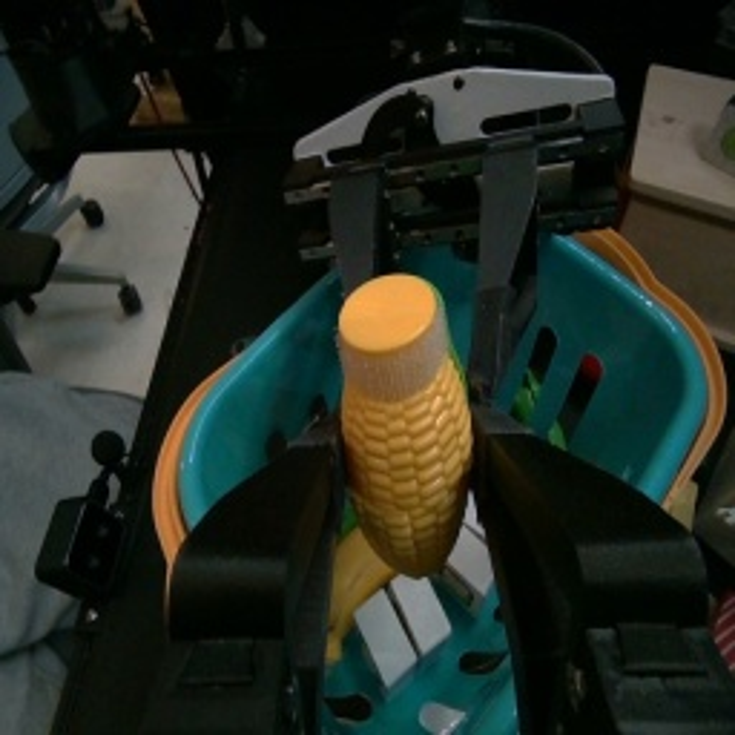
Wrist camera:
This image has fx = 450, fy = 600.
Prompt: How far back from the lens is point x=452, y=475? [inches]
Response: 4.4 inches or so.

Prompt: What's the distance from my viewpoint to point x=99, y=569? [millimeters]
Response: Close to 272 millimeters.

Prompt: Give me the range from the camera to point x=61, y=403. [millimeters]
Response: Maybe 434 millimeters.

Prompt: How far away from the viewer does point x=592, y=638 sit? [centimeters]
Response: 6.9 centimeters or so.

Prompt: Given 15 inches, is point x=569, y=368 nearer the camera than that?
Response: yep

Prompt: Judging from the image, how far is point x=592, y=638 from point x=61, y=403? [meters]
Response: They're about 0.492 meters apart.

